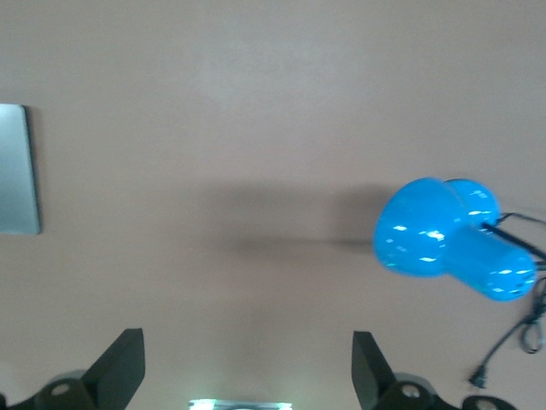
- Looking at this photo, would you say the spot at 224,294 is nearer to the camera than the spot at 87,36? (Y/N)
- N.
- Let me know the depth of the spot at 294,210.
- Approximately 0.59 metres.
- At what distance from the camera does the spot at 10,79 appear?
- Approximately 0.55 metres.
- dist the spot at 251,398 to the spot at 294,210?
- Approximately 0.39 metres.
